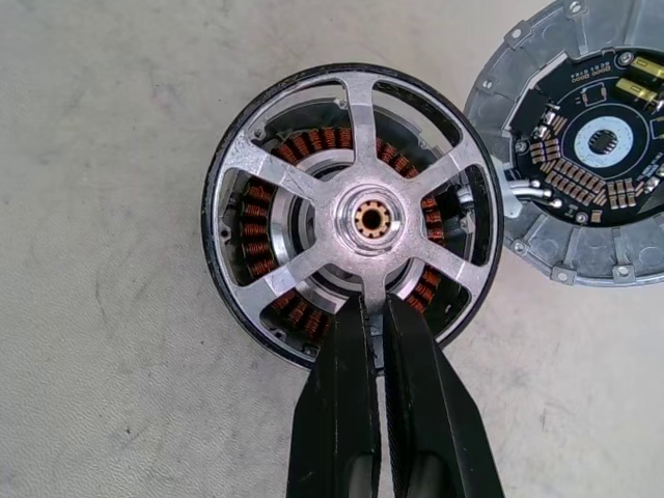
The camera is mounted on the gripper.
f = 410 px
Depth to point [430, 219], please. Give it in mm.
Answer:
116 mm
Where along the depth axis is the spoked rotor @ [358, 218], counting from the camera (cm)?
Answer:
9.9 cm
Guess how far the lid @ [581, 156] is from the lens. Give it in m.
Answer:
0.133 m
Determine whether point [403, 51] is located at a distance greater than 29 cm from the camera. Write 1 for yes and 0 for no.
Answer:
0
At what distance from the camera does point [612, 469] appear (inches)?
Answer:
7.3 in
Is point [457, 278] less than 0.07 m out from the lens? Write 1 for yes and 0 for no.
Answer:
0
